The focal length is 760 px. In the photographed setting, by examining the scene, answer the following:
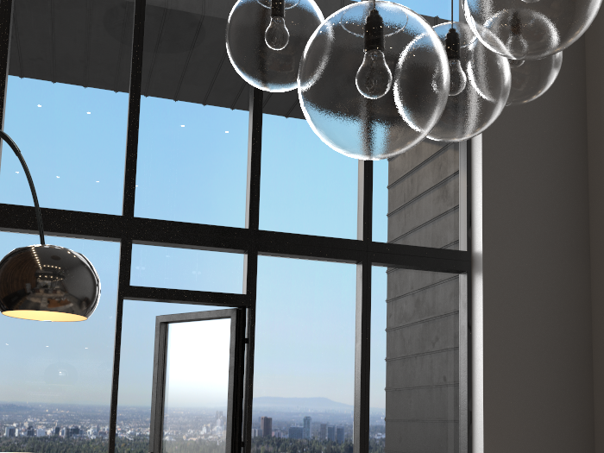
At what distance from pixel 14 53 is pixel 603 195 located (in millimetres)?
4379

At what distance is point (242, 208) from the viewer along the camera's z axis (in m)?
5.45

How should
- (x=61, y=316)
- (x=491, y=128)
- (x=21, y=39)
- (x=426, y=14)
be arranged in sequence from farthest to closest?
(x=426, y=14), (x=491, y=128), (x=21, y=39), (x=61, y=316)

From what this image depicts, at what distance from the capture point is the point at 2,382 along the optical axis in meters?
4.70

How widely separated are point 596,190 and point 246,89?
281cm

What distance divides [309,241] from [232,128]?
0.98 metres

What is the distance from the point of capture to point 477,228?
226 inches

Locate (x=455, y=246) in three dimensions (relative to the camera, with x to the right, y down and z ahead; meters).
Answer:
(1.19, 0.16, 5.89)

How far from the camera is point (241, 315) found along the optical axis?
525cm

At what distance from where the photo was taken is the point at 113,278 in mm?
5061

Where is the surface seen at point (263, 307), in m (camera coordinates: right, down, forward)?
(-0.27, 0.58, 5.32)

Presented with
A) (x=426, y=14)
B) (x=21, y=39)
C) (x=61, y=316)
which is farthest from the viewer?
(x=426, y=14)

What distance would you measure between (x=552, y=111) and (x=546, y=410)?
2353 mm

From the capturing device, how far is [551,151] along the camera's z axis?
6.03m

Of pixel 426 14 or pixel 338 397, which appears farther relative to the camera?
pixel 426 14

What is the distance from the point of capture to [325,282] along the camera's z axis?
18.1 feet

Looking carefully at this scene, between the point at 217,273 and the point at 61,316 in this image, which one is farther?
the point at 217,273

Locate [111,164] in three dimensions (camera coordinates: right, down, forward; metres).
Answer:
(-1.29, -0.41, 5.25)

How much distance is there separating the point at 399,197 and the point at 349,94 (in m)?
4.77

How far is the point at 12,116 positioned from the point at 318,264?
229 cm

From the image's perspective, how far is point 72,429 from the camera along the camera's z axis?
4749 mm

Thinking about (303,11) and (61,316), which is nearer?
(303,11)

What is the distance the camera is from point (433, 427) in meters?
5.48
